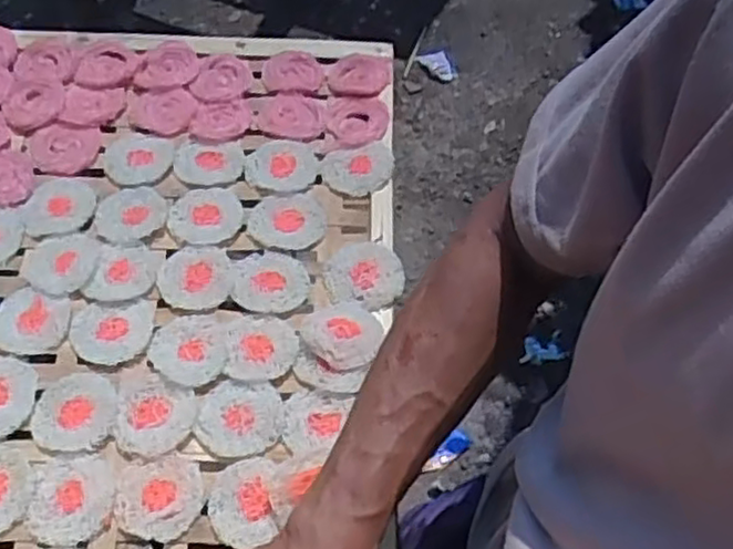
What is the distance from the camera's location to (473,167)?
1693 mm

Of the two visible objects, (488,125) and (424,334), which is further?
(488,125)

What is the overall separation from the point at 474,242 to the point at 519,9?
1.637 m

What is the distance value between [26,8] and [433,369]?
70.99 inches

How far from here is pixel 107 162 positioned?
0.712 m

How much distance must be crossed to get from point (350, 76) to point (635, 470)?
0.542 m

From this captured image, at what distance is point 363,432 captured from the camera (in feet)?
1.471

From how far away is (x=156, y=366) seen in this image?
0.603 m

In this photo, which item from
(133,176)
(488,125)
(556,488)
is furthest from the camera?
(488,125)

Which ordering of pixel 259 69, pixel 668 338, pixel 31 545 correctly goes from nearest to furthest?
pixel 668 338 → pixel 31 545 → pixel 259 69

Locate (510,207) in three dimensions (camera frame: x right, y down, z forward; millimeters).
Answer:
(82, -38, 430)

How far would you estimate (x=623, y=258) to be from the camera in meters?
0.314

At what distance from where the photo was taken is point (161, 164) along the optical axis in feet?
2.343

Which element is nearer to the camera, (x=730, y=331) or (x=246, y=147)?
(x=730, y=331)

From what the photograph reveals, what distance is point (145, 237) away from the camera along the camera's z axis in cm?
66.8

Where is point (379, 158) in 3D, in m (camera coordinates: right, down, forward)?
(0.012, -0.109, 0.716)

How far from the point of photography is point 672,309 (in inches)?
11.48

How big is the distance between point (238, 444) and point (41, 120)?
1.247ft

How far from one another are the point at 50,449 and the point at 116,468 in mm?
53

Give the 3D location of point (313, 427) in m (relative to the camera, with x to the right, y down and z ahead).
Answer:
(-0.041, 0.119, 0.589)

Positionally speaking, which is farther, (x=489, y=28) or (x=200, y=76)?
(x=489, y=28)

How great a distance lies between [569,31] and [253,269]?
1.471 meters

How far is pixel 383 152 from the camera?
2.364 ft
